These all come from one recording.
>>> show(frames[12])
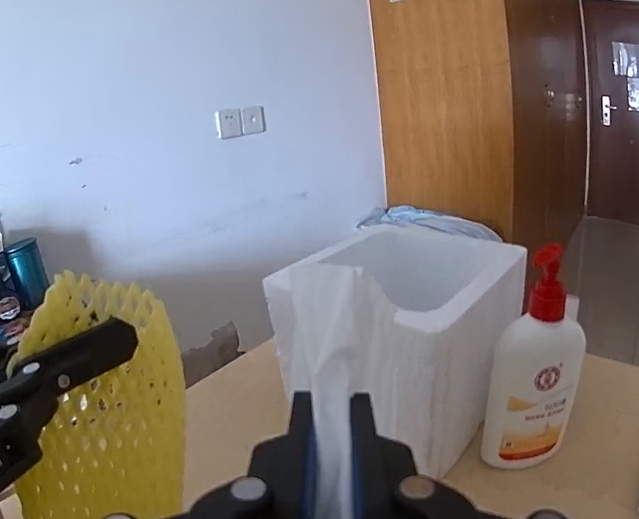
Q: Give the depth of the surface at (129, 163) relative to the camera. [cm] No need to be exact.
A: 102
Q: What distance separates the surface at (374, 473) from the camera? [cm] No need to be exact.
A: 8
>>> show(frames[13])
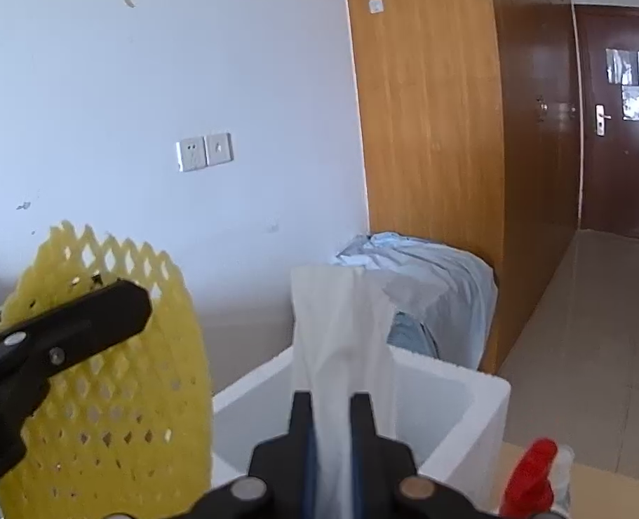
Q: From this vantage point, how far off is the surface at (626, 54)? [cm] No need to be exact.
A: 259
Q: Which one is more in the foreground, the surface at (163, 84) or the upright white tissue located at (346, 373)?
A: upright white tissue located at (346, 373)
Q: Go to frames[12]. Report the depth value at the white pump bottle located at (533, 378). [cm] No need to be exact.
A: 28
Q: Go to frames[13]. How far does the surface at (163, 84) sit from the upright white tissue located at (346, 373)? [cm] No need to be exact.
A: 112
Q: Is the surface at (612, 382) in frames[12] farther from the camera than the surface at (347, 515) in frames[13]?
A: Yep.
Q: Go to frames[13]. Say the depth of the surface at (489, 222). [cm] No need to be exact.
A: 148
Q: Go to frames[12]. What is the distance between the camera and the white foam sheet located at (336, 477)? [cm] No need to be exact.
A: 9
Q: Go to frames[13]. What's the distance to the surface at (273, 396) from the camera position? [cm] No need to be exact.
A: 32
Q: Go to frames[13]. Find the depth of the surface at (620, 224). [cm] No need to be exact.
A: 312
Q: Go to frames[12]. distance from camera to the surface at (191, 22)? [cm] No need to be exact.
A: 106
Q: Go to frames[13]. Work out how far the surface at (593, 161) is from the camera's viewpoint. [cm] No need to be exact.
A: 313
